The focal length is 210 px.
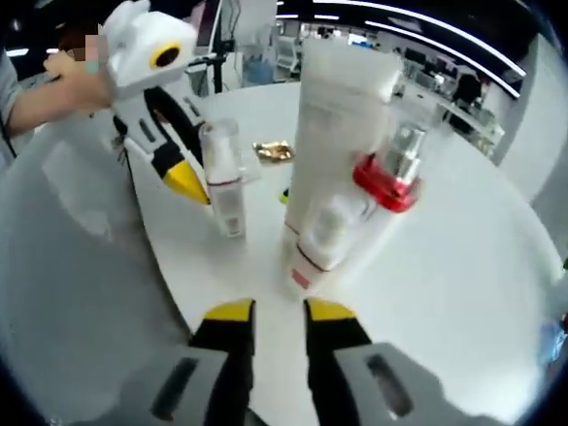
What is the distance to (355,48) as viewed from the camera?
2.98 inches

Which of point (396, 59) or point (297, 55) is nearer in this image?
point (396, 59)

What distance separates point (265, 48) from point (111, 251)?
4.078 meters

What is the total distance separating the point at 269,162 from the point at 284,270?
0.591 ft

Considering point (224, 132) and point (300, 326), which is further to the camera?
point (300, 326)

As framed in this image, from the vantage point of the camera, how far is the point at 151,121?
0.452 ft

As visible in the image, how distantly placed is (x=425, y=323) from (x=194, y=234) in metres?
0.277

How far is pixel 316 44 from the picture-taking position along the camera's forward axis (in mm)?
87

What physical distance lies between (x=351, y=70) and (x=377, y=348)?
12.7 cm

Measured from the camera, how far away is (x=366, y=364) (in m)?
0.047

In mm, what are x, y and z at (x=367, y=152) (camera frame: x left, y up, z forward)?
(-47, 34, 105)

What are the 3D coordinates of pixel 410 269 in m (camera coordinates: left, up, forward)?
(-0.150, -0.068, 0.202)

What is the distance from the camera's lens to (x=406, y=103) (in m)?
1.707

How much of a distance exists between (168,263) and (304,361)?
163 millimetres

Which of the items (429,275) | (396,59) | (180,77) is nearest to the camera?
(396,59)

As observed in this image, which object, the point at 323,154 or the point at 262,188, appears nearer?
the point at 323,154

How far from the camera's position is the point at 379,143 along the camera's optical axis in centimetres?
9.7

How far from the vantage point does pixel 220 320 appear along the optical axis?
80mm

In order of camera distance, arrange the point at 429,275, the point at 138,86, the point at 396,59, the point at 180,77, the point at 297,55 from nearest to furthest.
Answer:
the point at 396,59 < the point at 138,86 < the point at 180,77 < the point at 429,275 < the point at 297,55

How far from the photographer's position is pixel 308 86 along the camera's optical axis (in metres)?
0.105

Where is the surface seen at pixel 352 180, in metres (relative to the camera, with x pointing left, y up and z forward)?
(-0.038, 0.018, 0.107)

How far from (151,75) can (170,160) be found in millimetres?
80

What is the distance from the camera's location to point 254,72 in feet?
9.601
